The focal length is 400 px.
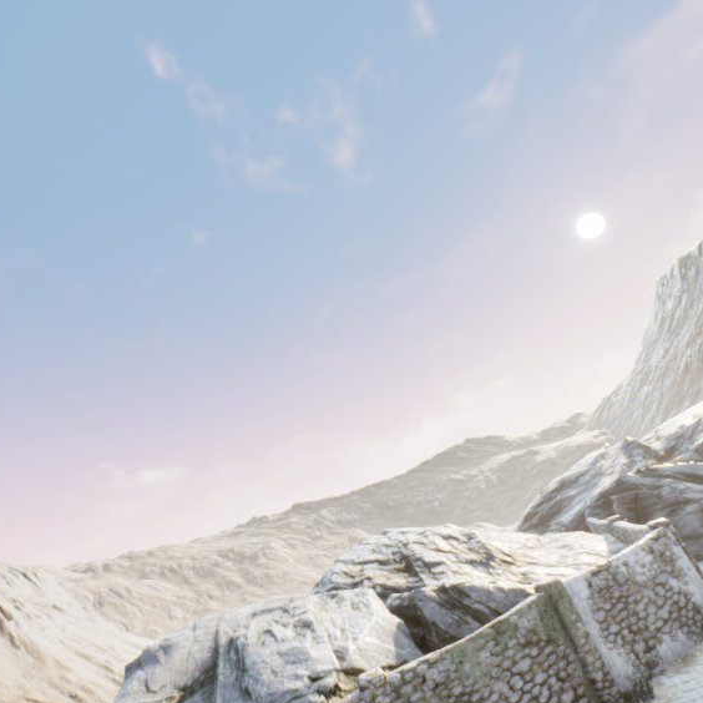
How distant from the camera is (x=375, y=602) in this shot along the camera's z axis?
15271 millimetres

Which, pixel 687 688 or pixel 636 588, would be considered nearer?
pixel 687 688

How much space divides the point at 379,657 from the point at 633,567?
907 centimetres

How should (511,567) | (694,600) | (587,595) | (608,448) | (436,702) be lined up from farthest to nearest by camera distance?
(608,448)
(511,567)
(694,600)
(587,595)
(436,702)

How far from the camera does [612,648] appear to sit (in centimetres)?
1218

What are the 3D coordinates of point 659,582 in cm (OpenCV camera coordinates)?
(1039, 782, 1376)

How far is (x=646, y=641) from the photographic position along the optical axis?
41.3ft

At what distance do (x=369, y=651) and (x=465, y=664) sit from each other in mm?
3051

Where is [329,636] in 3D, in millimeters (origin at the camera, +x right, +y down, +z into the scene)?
(-722, 9105, 12811)

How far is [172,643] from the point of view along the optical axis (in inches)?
567

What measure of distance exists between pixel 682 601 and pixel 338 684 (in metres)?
11.7

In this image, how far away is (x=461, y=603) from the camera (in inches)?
575

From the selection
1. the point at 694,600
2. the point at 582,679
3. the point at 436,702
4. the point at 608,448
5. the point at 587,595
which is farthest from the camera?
the point at 608,448

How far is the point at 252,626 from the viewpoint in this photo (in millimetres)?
14150

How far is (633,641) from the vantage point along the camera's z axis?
491 inches

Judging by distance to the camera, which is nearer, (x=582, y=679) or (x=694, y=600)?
(x=582, y=679)

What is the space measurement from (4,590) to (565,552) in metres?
45.0

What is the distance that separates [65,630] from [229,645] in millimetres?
29616

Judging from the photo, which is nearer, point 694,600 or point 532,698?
point 532,698

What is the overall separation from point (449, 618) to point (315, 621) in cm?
464

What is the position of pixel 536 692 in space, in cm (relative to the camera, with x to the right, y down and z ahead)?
(502, 929, 1105)

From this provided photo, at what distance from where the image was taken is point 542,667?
11.4 m

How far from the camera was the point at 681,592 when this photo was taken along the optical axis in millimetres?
13782
